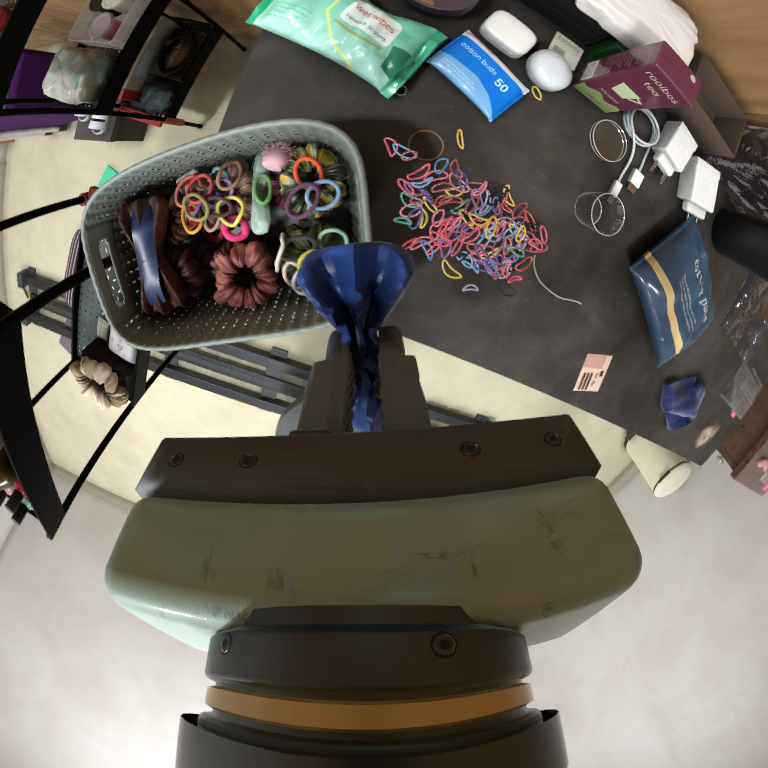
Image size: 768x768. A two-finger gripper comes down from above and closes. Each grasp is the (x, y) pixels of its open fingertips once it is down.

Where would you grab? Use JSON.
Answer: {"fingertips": [[498, 64], [512, 12]]}

